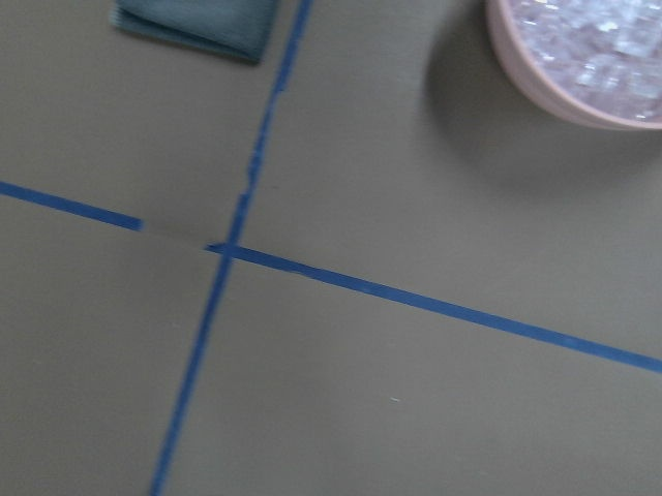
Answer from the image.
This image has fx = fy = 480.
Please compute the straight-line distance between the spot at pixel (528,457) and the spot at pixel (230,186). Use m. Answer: 0.317 m
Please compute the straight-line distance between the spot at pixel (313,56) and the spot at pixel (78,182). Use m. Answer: 0.211 m
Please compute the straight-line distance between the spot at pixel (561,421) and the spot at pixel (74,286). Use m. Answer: 0.397 m
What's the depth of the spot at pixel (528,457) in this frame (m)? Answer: 0.377 m
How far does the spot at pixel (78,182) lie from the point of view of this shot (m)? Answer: 0.376 m
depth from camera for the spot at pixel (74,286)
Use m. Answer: 0.376 m
